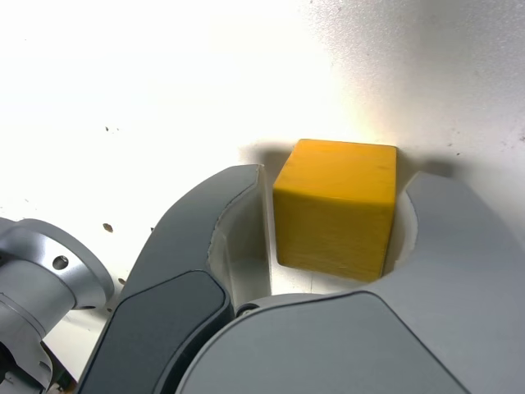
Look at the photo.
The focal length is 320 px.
The yellow cube is approximately 3.8 centimetres in width.
From the lens, the yellow cube is about 10.6 centimetres away.
